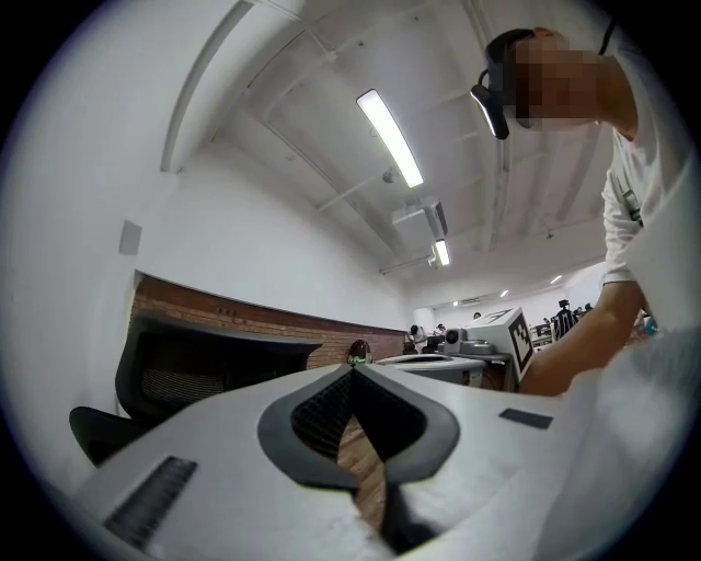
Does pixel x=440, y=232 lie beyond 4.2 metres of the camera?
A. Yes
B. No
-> B.
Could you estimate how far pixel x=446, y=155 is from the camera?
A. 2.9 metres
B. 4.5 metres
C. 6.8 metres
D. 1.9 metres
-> D.
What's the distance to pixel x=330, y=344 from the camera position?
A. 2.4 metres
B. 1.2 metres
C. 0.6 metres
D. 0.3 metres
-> A.
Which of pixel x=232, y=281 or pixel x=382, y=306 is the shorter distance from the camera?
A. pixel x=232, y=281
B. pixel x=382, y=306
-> A.
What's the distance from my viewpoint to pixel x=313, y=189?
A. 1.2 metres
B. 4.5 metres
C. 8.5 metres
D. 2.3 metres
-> D.
